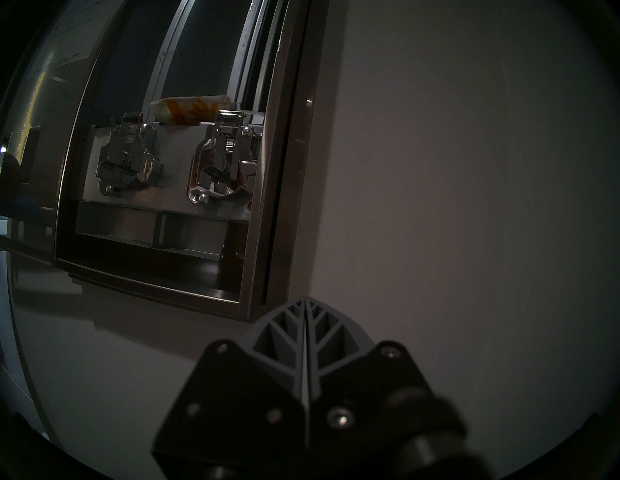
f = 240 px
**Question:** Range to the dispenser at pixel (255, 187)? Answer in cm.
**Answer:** 21.8

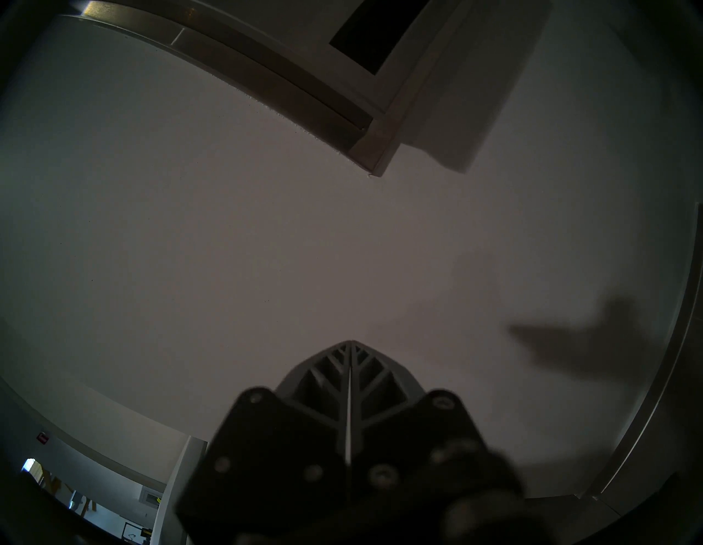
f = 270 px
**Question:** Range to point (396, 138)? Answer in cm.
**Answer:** 21.9

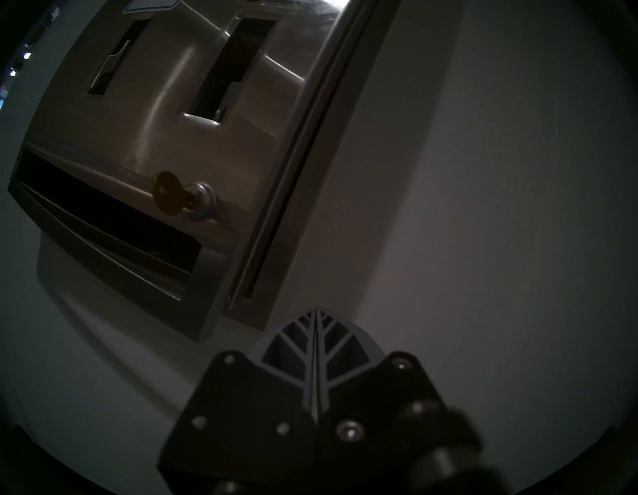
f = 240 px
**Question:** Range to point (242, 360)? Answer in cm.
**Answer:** 7.4

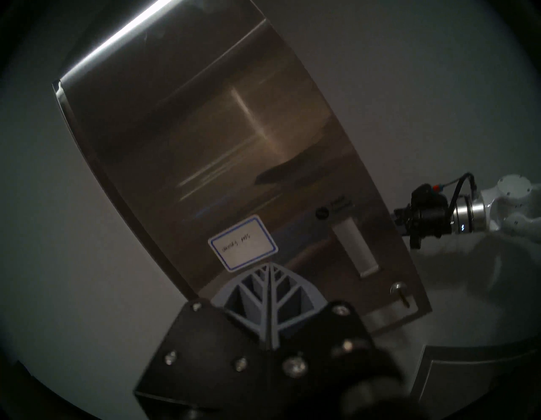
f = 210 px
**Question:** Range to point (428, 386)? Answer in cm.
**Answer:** 78.6

